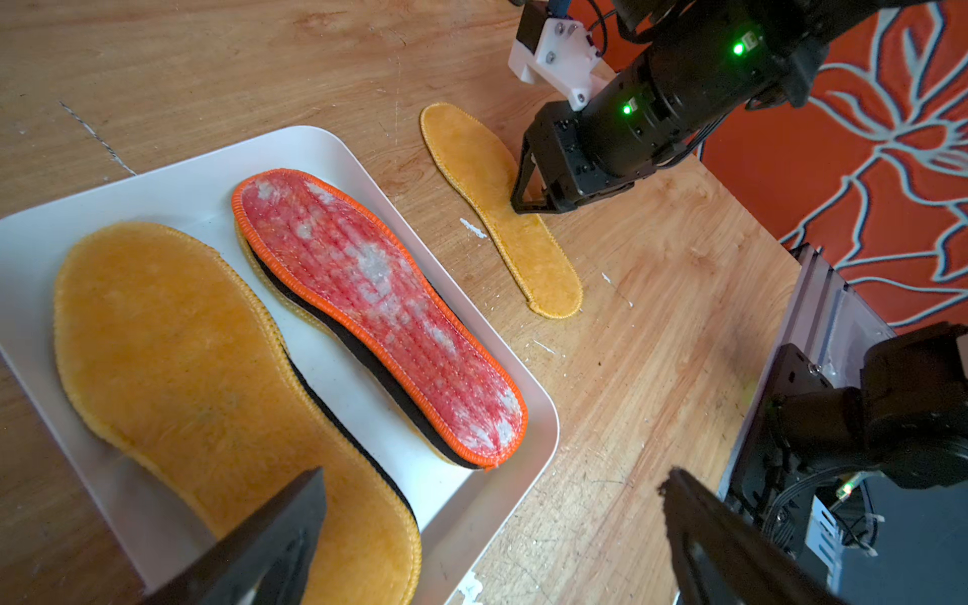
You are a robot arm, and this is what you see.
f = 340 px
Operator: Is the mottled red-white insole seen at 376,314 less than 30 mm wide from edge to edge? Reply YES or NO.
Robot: NO
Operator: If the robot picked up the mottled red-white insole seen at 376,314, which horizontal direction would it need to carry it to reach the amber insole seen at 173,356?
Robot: left
